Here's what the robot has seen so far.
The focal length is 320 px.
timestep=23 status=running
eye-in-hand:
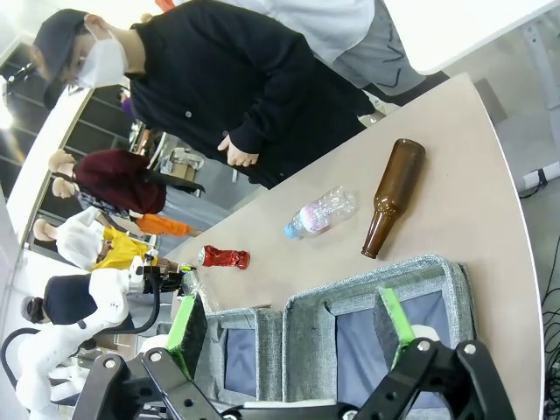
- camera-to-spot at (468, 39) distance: 47cm.
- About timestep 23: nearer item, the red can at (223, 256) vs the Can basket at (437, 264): The Can basket.
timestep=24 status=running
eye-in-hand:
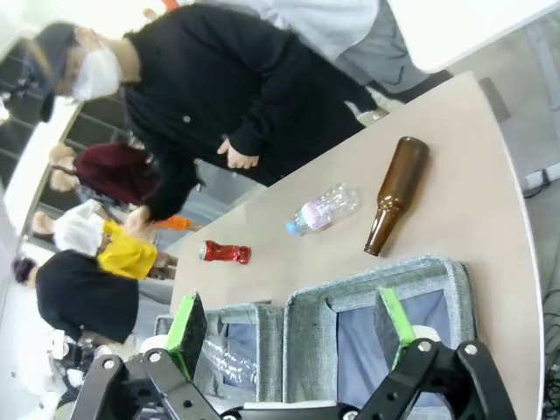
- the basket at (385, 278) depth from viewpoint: 41cm.
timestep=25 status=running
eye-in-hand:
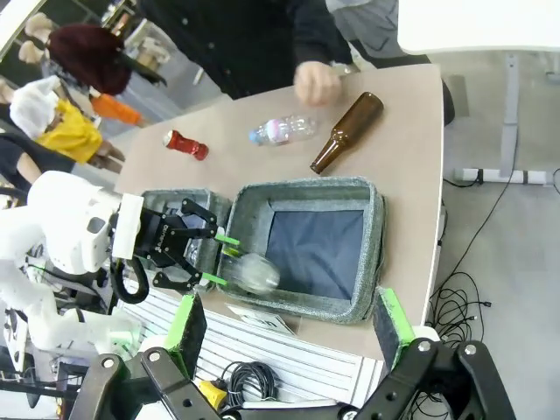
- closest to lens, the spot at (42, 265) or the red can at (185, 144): The red can at (185, 144).
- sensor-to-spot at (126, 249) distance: 35cm.
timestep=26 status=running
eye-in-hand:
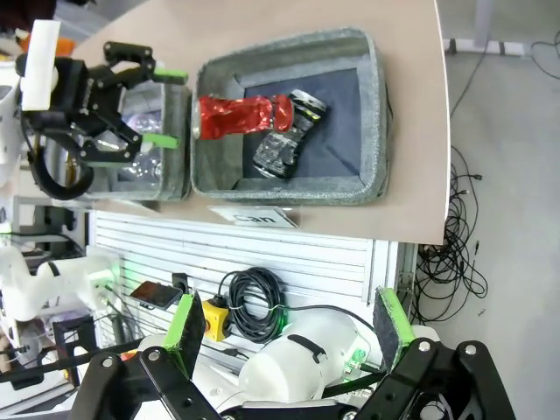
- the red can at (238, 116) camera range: 38cm.
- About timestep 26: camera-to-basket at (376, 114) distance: 35cm.
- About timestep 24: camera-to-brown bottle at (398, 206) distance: 47cm.
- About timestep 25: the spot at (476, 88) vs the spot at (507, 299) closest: The spot at (507, 299).
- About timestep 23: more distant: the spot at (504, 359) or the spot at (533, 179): The spot at (533, 179).
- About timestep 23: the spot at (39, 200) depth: 478cm.
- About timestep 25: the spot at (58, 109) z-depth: 202cm.
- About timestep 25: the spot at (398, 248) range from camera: 51cm.
